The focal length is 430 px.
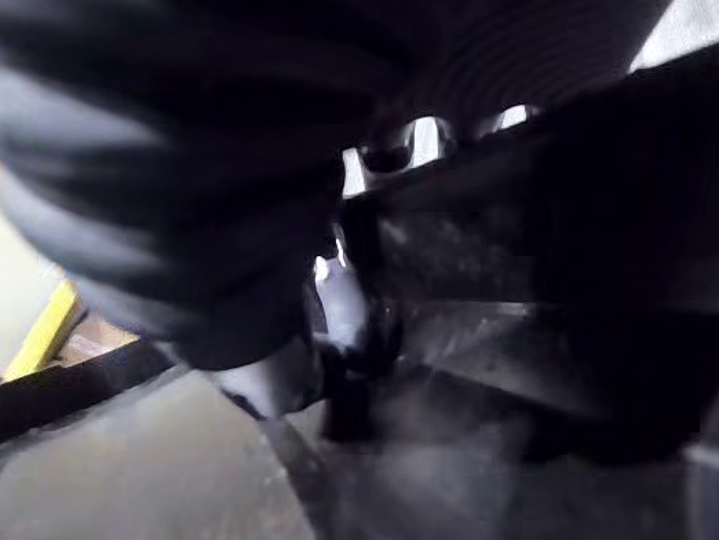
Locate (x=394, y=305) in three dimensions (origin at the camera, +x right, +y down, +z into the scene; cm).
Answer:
(1.1, 1.1, 13.5)

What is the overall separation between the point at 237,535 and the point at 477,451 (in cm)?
5.9

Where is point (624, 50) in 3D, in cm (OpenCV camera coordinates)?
(5.0, -4.1, 8.4)

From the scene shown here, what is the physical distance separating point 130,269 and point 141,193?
0.045 ft

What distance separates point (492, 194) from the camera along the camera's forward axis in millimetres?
100

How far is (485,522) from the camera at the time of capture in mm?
72

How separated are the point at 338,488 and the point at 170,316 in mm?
51

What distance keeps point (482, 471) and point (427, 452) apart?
0.014m

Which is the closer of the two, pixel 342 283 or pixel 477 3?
pixel 477 3

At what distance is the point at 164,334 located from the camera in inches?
3.29

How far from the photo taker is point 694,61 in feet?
0.236

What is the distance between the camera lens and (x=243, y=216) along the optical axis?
6.9 cm

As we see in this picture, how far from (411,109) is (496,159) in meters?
0.023

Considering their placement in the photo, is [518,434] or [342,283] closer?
[518,434]

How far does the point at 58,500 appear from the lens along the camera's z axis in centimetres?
10.8

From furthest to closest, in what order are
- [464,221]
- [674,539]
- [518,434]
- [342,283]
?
1. [342,283]
2. [464,221]
3. [518,434]
4. [674,539]

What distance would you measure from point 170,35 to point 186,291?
3.9 cm

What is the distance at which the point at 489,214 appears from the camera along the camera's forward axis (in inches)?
4.09

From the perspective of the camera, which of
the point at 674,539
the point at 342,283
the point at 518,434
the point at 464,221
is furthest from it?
the point at 342,283

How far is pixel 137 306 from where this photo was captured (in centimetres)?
7.6

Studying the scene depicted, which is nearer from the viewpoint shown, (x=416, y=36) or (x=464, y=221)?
(x=416, y=36)

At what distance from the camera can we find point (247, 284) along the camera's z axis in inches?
3.17

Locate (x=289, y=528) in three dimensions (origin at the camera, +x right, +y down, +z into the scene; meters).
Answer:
(-0.015, 0.055, 0.090)
